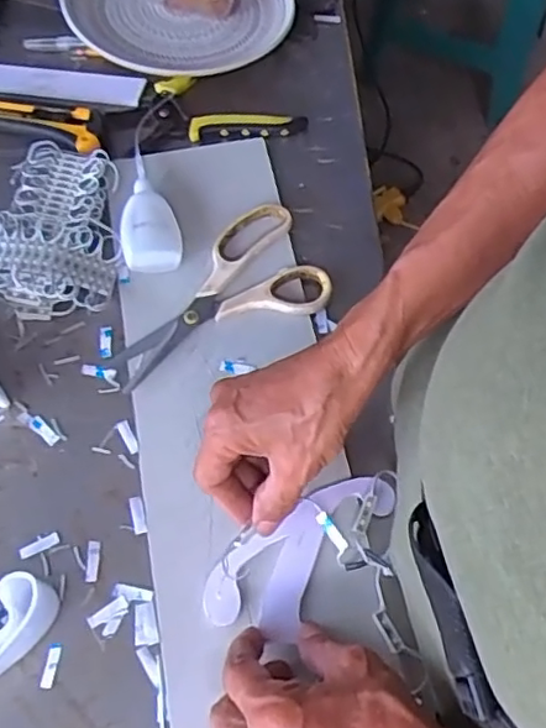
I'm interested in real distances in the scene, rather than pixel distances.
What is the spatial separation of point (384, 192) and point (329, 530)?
3.716 feet

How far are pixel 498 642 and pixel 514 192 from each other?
23.5cm

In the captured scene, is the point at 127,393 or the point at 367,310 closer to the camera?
the point at 367,310

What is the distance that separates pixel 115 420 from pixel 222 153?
0.828ft

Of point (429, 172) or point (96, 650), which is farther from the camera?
point (429, 172)

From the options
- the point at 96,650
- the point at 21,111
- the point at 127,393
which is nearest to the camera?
the point at 96,650

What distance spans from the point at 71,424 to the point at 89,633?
0.459 feet

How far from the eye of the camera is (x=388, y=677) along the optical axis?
0.359m

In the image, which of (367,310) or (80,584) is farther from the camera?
(80,584)

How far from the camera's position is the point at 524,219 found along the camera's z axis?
38.3 centimetres

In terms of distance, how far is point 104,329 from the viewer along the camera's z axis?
537 mm

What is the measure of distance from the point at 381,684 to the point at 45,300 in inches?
13.98

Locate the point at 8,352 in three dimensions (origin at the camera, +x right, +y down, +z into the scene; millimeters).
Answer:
(-195, -9, 537)

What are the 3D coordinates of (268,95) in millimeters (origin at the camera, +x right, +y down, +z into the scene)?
(-4, -238, 621)

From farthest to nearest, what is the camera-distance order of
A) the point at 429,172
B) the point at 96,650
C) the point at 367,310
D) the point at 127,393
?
the point at 429,172 → the point at 127,393 → the point at 96,650 → the point at 367,310

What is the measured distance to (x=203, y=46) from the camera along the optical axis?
643 millimetres

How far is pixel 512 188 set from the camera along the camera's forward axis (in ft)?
1.238

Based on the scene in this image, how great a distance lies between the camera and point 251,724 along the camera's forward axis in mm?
350

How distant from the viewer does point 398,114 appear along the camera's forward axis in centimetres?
158.8

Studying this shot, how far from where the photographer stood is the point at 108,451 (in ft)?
1.640

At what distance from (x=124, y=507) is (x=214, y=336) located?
0.136 m

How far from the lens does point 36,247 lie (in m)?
0.533

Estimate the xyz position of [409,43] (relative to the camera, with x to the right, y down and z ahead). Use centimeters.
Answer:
(33.2, -77.9, 167.4)
